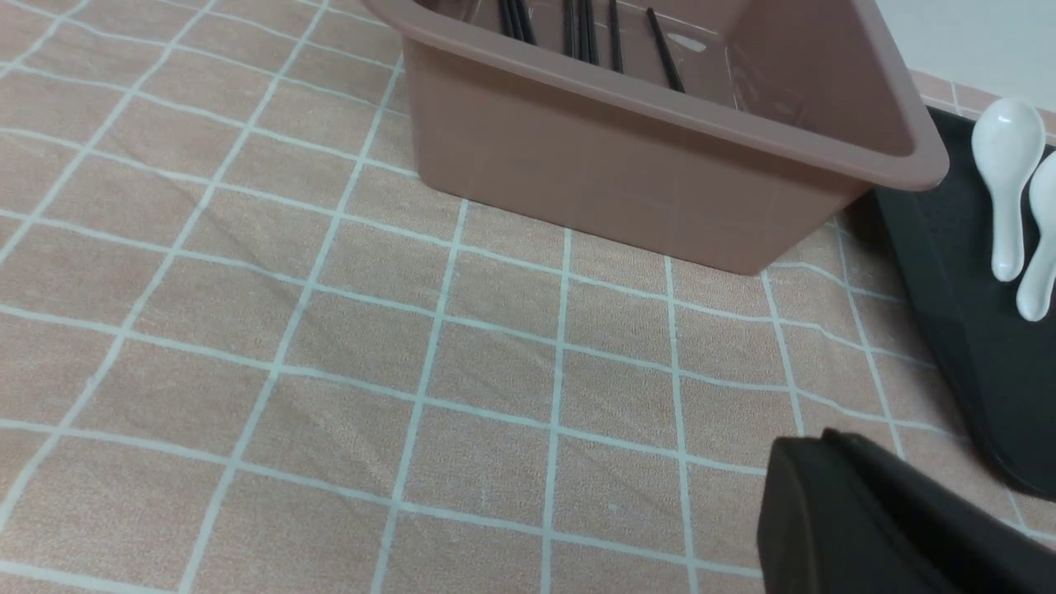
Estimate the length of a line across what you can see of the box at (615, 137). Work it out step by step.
Actual size ≈ 19.8 cm
Edges: (414, 137), (939, 137)
Size in the image = 939 - 414 = 525 px
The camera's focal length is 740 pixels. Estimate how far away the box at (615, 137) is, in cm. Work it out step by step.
Distance from the camera = focal length * actual size / size in the image = 740 * 19.8 / 525 = 27.9 cm
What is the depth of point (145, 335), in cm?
22.1
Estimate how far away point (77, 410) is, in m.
0.200
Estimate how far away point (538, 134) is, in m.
0.268
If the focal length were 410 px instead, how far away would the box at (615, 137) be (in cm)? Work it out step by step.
Distance from the camera = focal length * actual size / size in the image = 410 * 19.8 / 525 = 15.5 cm
